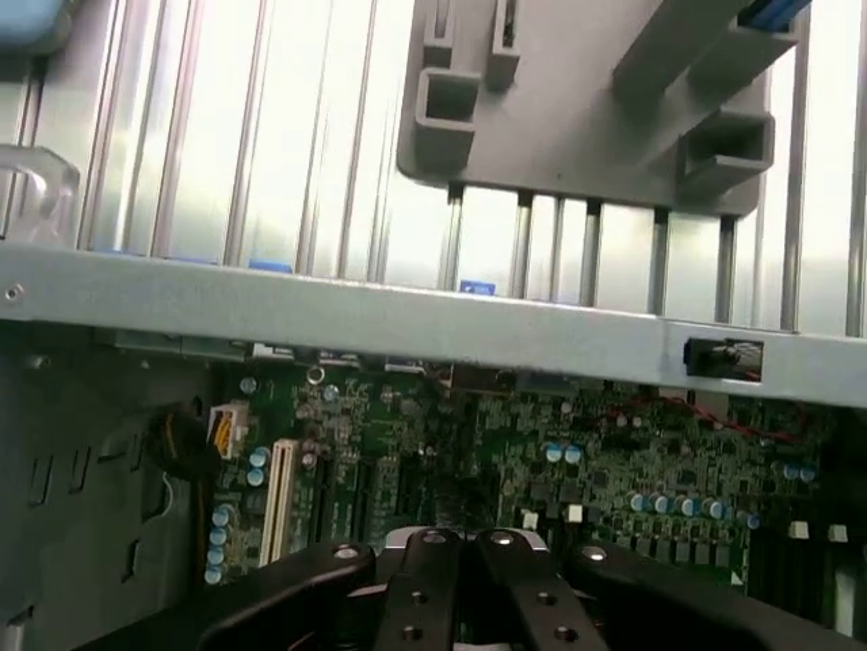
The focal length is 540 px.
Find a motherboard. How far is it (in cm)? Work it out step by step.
Position in the image: (339, 453)
Endpoints: (220, 473), (819, 475)
Apparent size = sqrt((819 - 220)^2 + (475 - 473)^2) = 599 px
True size ≈ 30.4 cm
Distance from the camera = focal length * true size / apparent size = 540 * 30.4 / 599 = 27.4 cm
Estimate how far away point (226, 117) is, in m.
0.295
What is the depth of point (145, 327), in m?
0.120
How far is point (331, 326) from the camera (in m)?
0.122
